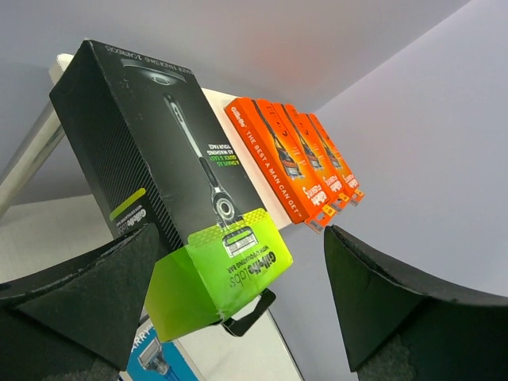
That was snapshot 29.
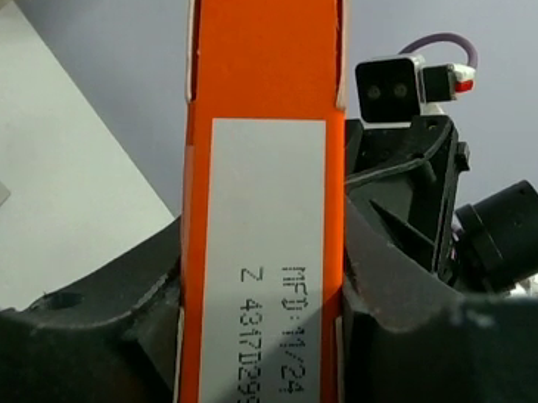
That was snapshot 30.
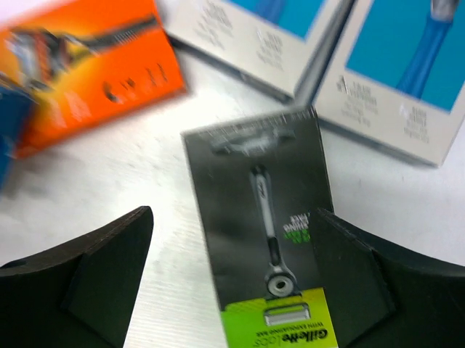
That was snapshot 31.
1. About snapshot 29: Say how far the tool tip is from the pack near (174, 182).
Estimated at 0.059 metres.
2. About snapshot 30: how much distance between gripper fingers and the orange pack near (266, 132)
The fingertips are 0.067 metres from the orange pack near (266, 132).
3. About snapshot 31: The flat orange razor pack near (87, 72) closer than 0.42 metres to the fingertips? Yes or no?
Yes
